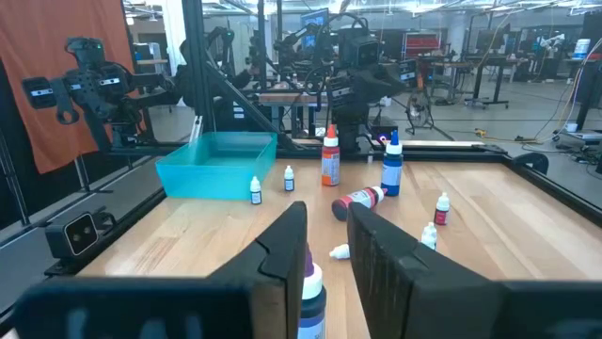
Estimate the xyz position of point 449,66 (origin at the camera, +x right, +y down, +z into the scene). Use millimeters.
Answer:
(1876, -1289, 3843)

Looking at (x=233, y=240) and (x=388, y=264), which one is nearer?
(x=388, y=264)

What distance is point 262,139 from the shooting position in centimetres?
77.0

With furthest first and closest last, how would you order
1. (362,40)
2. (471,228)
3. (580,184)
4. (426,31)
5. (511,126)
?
(426,31), (511,126), (580,184), (362,40), (471,228)

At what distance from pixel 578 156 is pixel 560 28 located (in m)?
1.639

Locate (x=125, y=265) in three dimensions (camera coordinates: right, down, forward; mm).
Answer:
(-222, 122, 386)

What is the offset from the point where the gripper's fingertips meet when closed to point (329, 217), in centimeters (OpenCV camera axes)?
(3.7, 6.0, 38.8)

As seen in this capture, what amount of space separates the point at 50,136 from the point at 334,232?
7.380ft

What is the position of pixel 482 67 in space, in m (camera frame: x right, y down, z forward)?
(2.314, -1.290, 3.873)

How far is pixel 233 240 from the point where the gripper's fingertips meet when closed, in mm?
353

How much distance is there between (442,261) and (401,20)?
4.390m

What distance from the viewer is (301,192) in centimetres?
59.1

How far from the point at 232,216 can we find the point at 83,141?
2.295 m

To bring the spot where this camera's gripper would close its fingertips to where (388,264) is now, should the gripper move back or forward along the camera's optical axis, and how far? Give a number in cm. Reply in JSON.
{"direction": "back", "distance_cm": 3.9}

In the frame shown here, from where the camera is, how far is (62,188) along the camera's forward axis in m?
2.211

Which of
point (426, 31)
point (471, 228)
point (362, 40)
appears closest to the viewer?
point (471, 228)

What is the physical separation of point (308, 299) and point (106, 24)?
2740 mm

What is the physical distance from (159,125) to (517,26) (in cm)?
446.4

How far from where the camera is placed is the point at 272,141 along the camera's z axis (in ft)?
2.298

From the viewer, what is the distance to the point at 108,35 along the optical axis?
2276 millimetres

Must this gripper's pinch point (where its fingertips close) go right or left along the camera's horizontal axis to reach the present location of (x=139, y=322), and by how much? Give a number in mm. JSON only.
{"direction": "left", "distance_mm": 29}

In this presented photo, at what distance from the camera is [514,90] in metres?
4.251

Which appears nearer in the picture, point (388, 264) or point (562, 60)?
point (388, 264)

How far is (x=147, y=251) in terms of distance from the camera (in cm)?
41.4

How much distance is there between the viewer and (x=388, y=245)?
0.073 metres

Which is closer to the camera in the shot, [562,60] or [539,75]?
[562,60]

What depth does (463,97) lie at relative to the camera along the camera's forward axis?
4056mm
